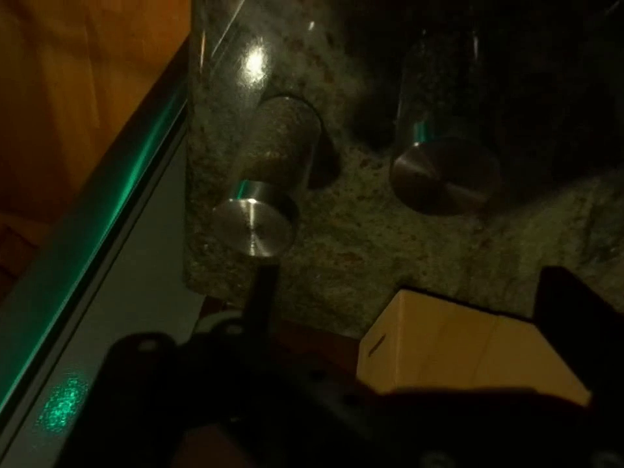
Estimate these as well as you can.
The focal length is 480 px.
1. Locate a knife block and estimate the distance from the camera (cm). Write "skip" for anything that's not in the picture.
(x=455, y=344), 38.0 centimeters
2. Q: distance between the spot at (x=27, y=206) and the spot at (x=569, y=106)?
Roughly 204.0 centimeters.
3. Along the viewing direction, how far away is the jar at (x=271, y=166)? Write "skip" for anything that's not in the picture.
Roughly 24.5 centimeters.
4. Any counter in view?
Yes.
